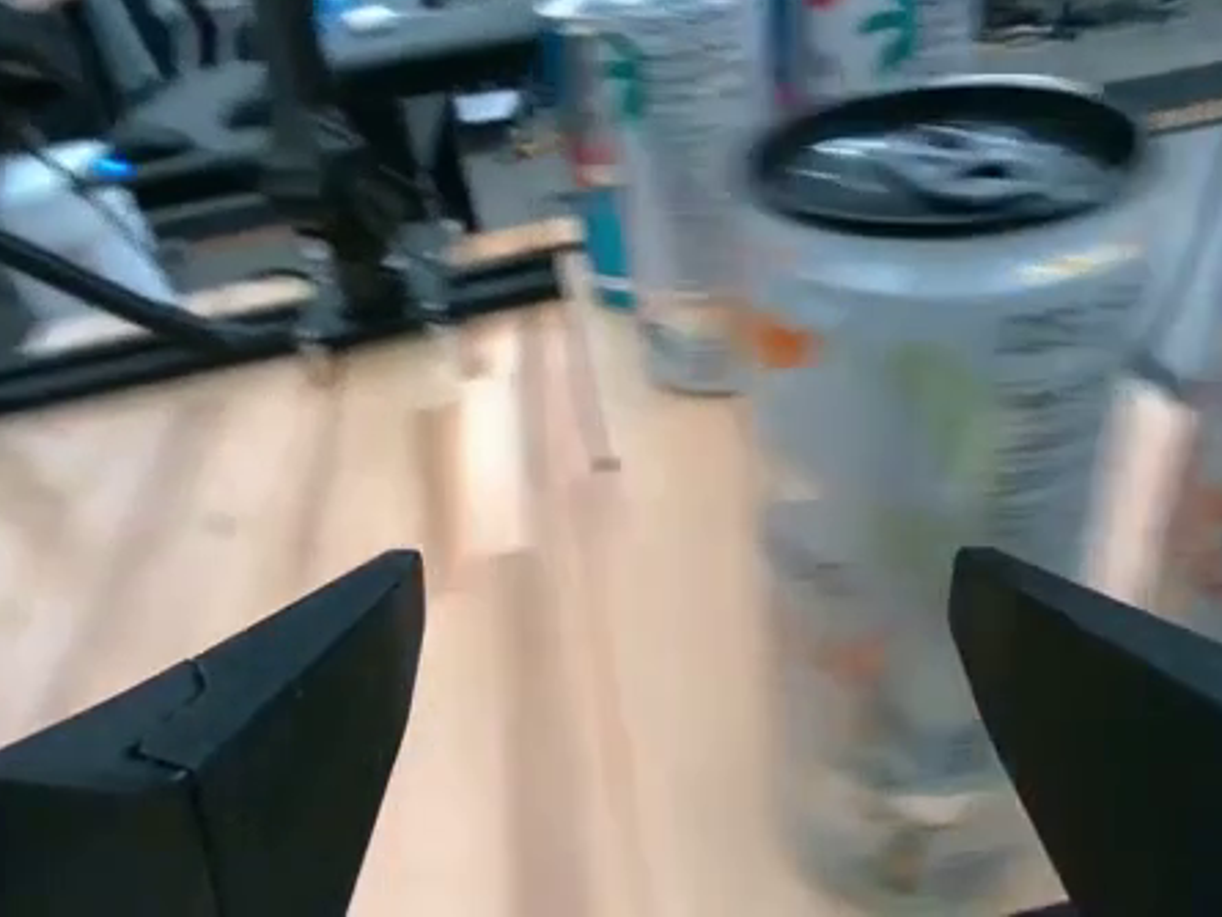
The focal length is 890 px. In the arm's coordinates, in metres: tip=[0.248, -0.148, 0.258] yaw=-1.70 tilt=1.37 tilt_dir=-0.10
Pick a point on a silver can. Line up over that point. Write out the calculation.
Silver can: pixel (671, 9)
Going straight down, the gripper lands: below the image
Error right in the image ≈ 0.011 m
Error up in the image ≈ 0.214 m
Image right, in the arm's axes = (cos(yaw), sin(yaw)) = (cos(-1.70), sin(-1.70)) = (-0.129, -0.992)
Image up, in the arm's axes = (-sin(yaw), cos(yaw)) = (0.992, -0.129)
Move = error right × image right + error up × image up = 0.011 × (-0.129, -0.992) + 0.214 × (0.992, -0.129) = (0.211, -0.039) m
Target = tip + move = (0.248, -0.148) + (0.211, -0.039) = (0.459, -0.187) m
Length of the move = √(0.211² + (-0.039)²) = 0.215 m
Lined up already (within 0.02 m)? 0.215 ≥ 0.02, so no
